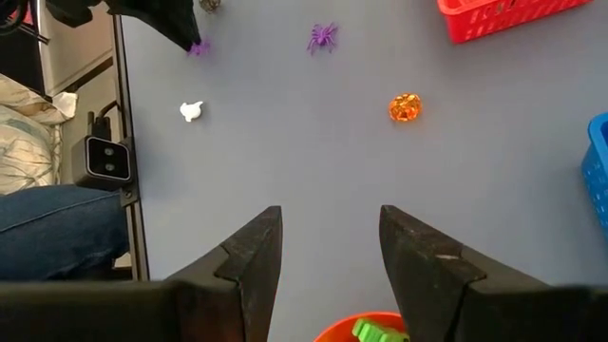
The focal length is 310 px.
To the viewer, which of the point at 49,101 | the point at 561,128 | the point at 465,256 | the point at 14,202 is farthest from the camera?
the point at 49,101

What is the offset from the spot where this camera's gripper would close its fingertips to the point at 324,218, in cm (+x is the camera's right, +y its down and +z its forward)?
(0.8, 1.9, 14.0)

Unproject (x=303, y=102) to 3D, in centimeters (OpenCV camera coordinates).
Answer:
(0.3, -6.2, 28.0)

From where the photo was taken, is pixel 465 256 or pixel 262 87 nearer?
pixel 465 256

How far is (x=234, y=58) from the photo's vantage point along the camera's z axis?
324 mm

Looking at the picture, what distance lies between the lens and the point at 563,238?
0.612ft

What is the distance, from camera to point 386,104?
0.249 metres

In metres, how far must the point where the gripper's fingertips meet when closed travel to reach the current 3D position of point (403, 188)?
0.138

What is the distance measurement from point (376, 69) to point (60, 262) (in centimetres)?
63.0

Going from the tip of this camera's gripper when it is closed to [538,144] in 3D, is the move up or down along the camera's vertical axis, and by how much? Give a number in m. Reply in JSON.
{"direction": "up", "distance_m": 0.036}

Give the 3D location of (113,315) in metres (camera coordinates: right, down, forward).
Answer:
(-0.022, 0.017, 0.035)

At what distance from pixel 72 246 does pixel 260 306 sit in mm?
638

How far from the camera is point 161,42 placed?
37.8 cm

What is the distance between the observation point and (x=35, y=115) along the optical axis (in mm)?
1710

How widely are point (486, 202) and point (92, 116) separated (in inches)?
15.13

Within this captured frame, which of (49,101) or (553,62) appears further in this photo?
(49,101)

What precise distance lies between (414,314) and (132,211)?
32.8 centimetres

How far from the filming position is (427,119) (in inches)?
9.22

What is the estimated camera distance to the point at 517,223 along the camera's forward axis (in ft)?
0.648

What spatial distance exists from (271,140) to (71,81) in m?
2.212

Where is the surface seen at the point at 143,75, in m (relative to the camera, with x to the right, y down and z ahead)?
(-0.193, -0.117, 0.377)

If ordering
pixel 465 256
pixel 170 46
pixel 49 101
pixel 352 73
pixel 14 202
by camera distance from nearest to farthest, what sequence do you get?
pixel 465 256, pixel 352 73, pixel 170 46, pixel 14 202, pixel 49 101

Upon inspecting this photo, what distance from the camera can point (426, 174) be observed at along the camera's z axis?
226 mm

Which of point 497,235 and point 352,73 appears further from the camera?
point 352,73

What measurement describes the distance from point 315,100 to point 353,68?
4.2cm

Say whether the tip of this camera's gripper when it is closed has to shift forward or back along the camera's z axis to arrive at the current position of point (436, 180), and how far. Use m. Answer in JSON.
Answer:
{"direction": "forward", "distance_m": 0.113}

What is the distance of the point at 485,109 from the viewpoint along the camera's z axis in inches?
8.64
